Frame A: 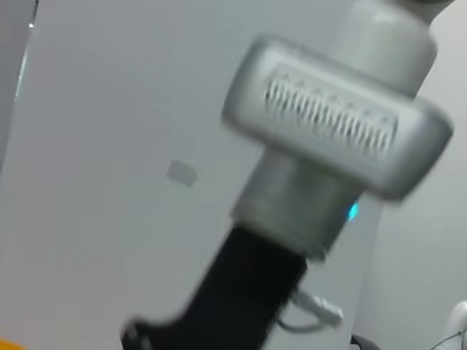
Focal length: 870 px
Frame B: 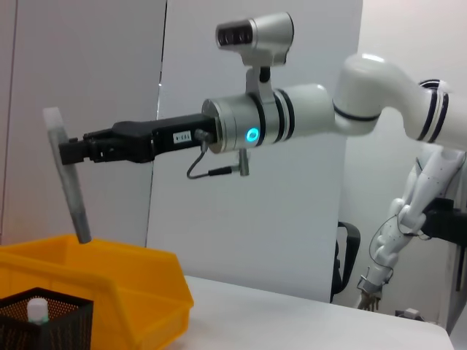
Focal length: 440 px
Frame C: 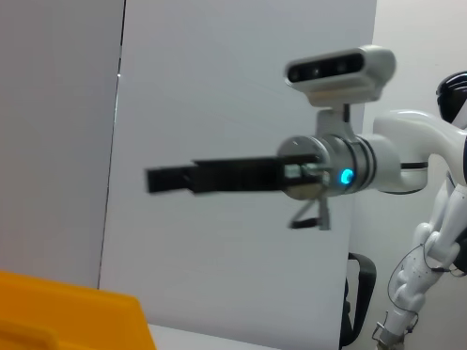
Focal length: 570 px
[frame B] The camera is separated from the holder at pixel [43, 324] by 36.9cm.
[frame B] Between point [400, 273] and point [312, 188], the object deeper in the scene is point [400, 273].
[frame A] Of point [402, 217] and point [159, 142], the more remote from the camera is point [402, 217].
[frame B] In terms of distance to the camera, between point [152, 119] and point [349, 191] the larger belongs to point [349, 191].
